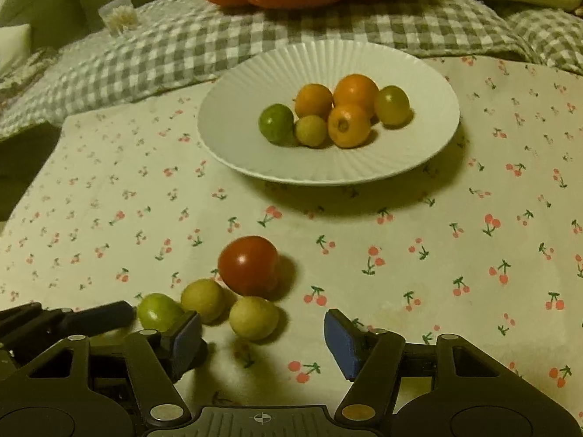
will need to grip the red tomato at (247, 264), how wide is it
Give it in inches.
About 1.4in
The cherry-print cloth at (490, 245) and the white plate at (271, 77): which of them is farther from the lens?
The white plate
